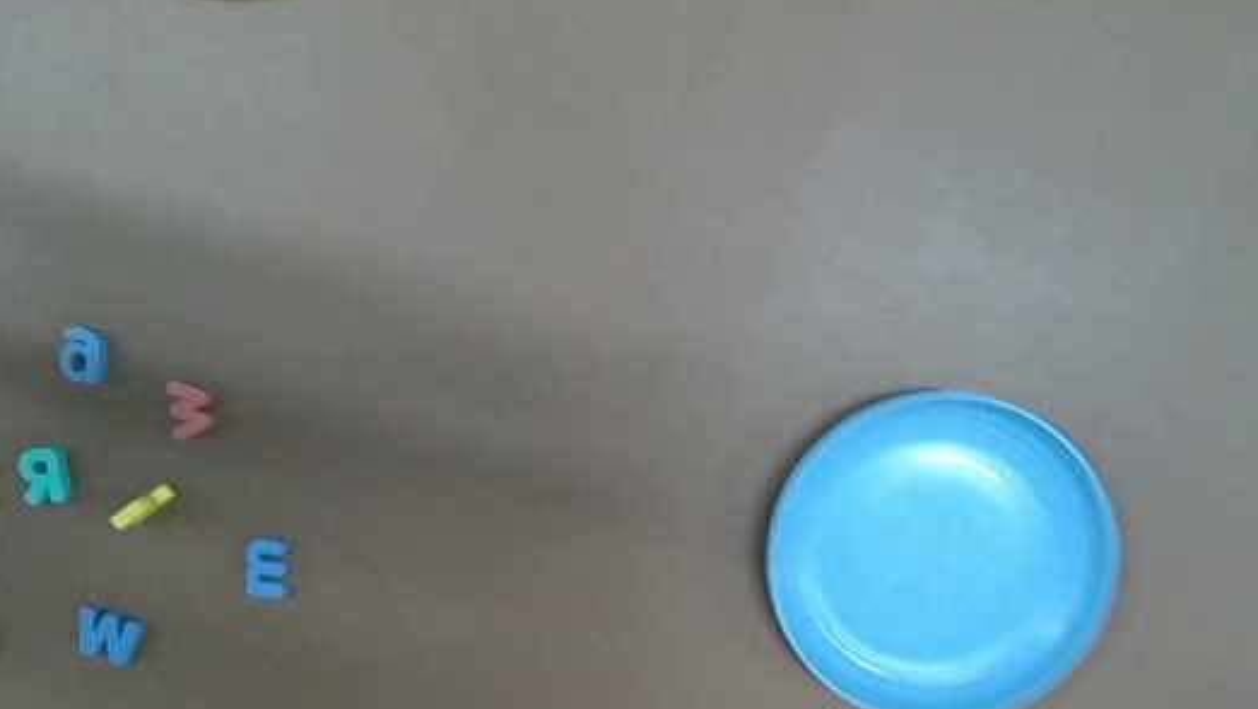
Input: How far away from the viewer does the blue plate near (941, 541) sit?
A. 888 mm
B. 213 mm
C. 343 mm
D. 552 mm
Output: D
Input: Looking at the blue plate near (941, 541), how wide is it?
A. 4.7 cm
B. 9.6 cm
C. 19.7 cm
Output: C
